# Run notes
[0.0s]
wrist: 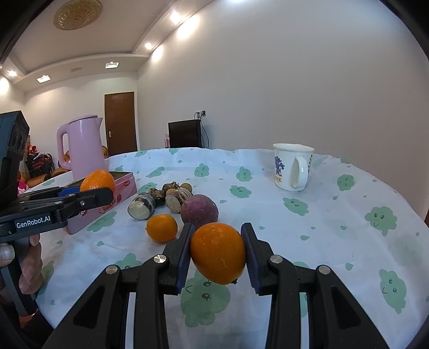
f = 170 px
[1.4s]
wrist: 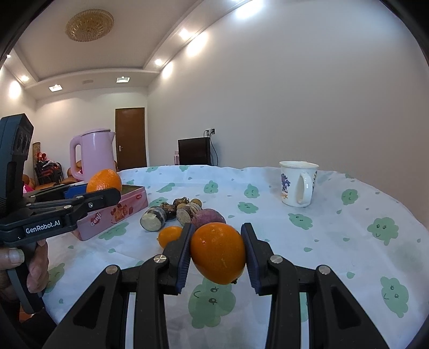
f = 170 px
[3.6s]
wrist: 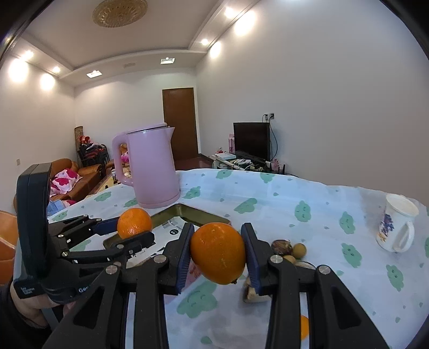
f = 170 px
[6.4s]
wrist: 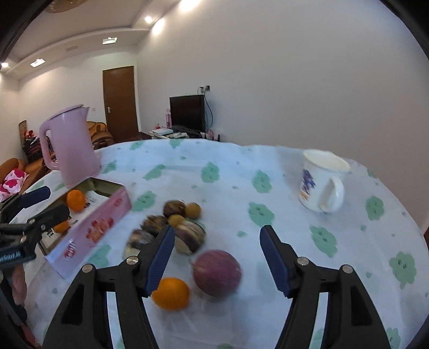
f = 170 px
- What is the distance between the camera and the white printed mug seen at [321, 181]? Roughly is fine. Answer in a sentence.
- It's roughly 9 inches from the lens.
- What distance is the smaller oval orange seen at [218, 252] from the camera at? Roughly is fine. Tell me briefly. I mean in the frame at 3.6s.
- 4 inches.
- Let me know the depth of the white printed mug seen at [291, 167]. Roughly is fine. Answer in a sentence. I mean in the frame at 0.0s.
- Its depth is about 13 inches.
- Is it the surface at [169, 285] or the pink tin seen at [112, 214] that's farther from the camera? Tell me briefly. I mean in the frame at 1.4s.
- Farther: the pink tin seen at [112, 214]
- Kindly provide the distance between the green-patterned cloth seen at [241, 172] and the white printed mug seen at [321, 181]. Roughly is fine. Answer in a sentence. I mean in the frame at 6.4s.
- My estimate is 7 inches.
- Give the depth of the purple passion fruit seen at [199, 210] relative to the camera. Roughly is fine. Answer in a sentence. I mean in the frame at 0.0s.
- The purple passion fruit seen at [199, 210] sits about 8 inches away.
